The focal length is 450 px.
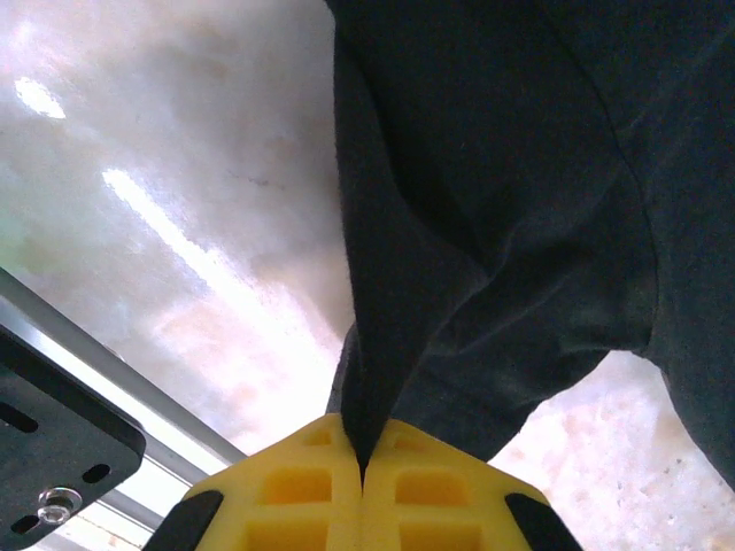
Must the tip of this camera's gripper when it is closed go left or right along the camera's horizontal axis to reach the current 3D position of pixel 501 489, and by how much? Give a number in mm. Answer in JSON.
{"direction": "right", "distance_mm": 19}

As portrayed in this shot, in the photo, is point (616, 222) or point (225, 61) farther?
point (616, 222)

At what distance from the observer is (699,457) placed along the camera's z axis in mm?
262

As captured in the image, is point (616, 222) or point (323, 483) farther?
point (616, 222)

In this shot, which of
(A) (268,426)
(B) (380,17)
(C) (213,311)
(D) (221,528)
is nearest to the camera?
(D) (221,528)

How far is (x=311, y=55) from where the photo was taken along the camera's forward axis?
0.418ft

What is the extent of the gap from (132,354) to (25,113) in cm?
8.0

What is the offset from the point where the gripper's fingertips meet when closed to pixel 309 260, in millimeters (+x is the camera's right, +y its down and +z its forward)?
(-18, -41, 61)

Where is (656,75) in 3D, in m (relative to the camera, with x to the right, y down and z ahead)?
(0.095, -0.066, 0.143)

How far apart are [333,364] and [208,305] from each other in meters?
0.05

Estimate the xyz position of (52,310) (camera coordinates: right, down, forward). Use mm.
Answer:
(-98, 10, 143)

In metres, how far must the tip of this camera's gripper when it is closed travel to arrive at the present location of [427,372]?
0.09

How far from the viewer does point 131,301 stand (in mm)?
147

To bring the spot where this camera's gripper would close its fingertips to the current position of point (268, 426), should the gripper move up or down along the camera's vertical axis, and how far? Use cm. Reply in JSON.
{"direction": "down", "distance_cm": 2.5}

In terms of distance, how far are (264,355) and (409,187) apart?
8.0 centimetres

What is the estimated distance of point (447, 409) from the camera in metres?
0.19

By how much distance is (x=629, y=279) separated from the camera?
0.18 metres

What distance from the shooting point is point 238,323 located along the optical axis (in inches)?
6.25

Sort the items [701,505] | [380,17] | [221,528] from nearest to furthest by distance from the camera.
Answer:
[221,528]
[380,17]
[701,505]

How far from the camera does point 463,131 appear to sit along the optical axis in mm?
140

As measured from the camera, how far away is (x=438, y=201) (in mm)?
145

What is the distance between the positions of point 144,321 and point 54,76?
0.08 m

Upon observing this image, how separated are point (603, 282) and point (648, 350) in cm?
5.1

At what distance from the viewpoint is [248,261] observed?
5.90 inches

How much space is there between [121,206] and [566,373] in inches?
7.10

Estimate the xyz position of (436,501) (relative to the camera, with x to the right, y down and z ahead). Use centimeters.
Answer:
(1.2, 3.6, 7.3)
